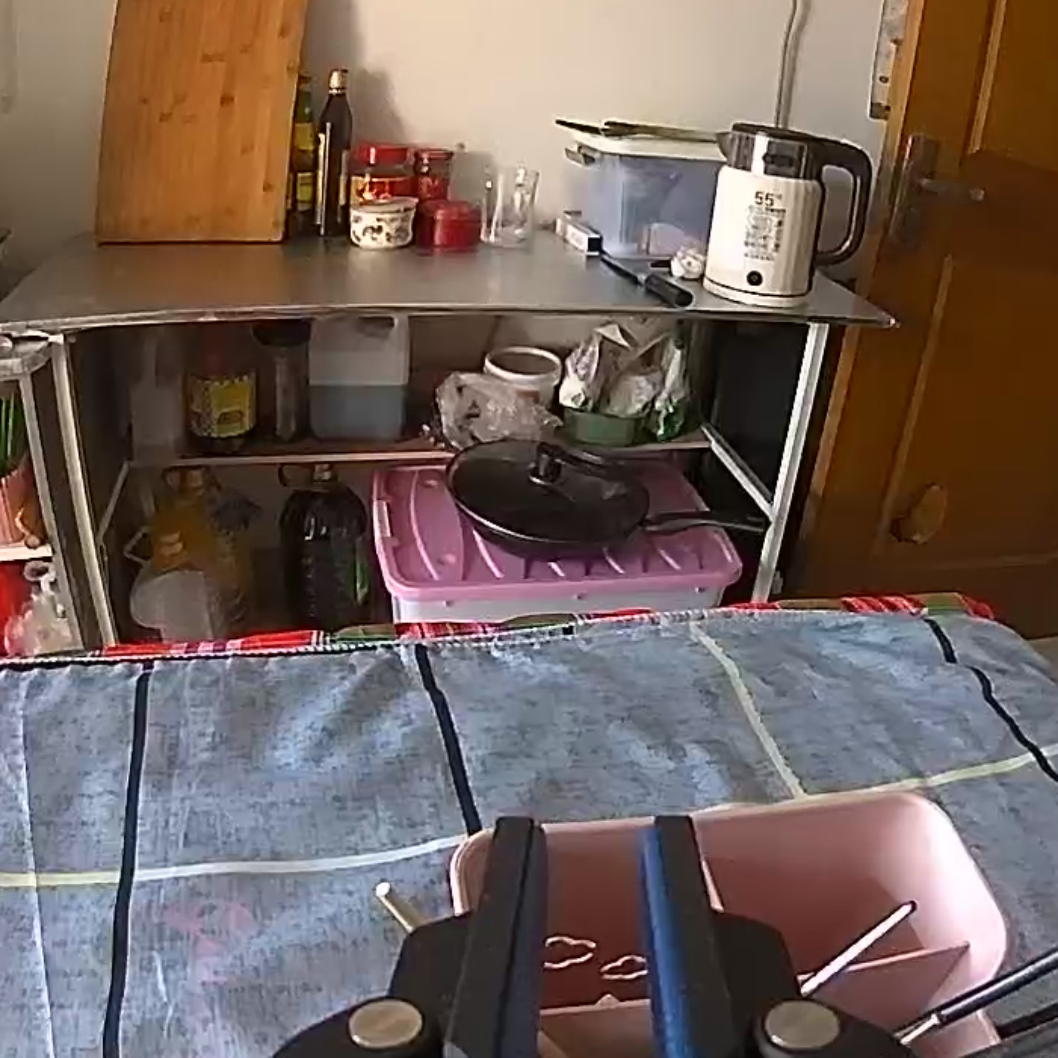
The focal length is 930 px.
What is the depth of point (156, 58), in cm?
111.3
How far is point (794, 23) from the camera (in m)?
1.39
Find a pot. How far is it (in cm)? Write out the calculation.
Pixel: (541, 499)
Opposite edges: (448, 490), (764, 525)
Span in the image = √((764 − 448)² + (525 − 490)²) = 318 px
Actual span ≈ 50.4 cm
Depth = focal length × actual span ÷ span in the image = 930 × 50.4 ÷ 318 = 147.4 cm
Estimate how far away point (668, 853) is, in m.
0.11
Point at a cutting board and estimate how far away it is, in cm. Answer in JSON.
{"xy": [206, 49], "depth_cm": 112.7}
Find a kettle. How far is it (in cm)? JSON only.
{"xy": [768, 192], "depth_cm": 110.9}
